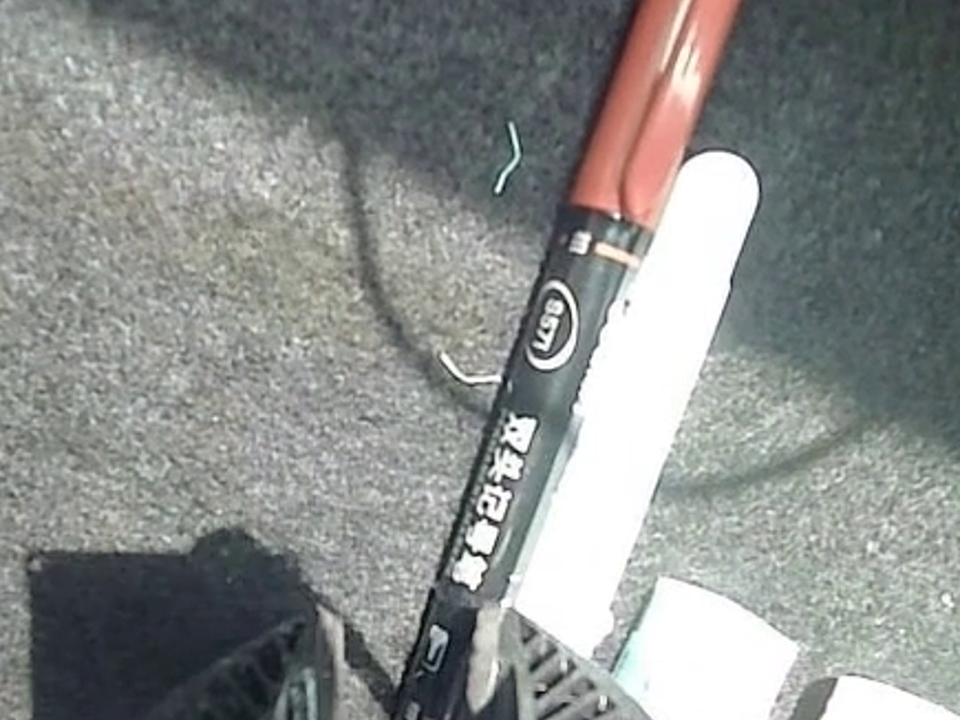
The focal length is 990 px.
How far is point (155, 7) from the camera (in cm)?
12.5
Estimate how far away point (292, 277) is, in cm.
13.1
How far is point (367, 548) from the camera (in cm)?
13.9
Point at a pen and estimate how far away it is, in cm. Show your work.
Pixel: (663, 76)
Edge pixels: (490, 416), (567, 445)
Size in the image = sqrt((567 - 490)^2 + (445 - 416)^2) = 82 px
True size ≈ 1.1 cm
Depth = focal length * true size / size in the image = 990 * 1.1 / 82 = 13.3 cm
